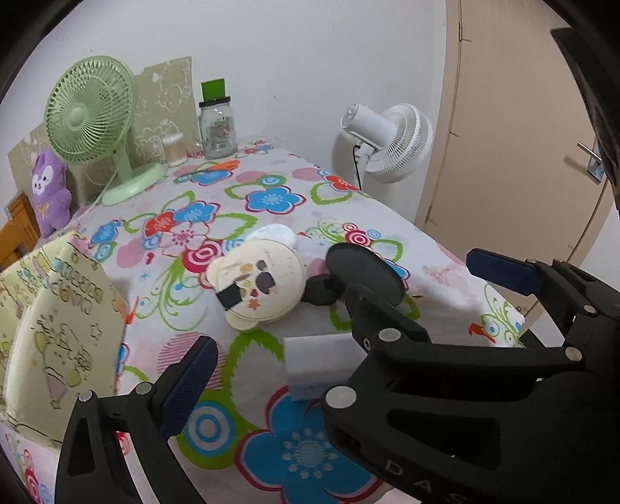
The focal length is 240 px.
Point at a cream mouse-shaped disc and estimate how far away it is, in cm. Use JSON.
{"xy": [259, 282], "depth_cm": 18.3}
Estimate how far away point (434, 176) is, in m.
1.049
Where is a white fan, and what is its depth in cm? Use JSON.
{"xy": [397, 138], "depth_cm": 59.1}
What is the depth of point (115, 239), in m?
0.259
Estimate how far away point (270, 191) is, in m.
0.331
